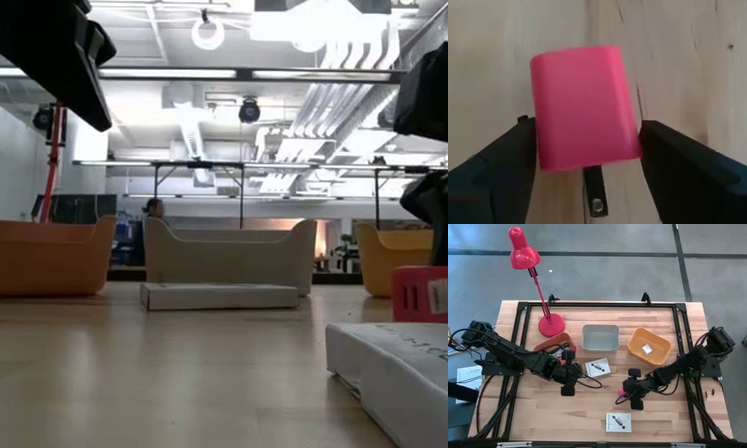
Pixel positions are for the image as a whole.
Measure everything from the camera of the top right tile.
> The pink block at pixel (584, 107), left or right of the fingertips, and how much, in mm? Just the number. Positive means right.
-4
